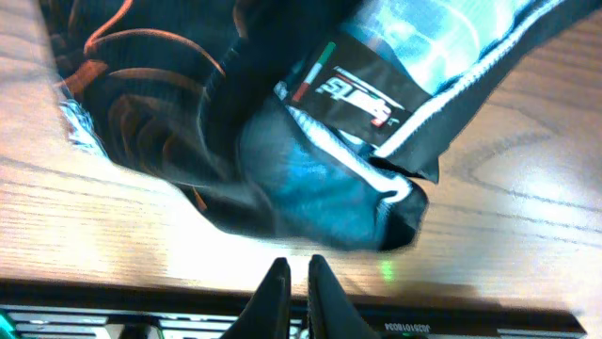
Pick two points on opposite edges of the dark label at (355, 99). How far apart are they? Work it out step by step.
Physical size ≈ 3.1 cm
Endpoints: (336, 128), (382, 59)
Size in pixels = sqrt((382 - 336)^2 + (128 - 59)^2) = 83 px
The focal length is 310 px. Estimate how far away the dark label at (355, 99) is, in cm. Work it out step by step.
Depth = focal length * physical size / size in pixels = 310 * 3.1 / 83 = 11.6 cm
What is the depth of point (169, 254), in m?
0.249
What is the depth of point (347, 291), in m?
0.290
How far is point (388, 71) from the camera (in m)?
0.107
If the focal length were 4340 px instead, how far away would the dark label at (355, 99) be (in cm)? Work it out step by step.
Depth = focal length * physical size / size in pixels = 4340 * 3.1 / 83 = 162.1 cm
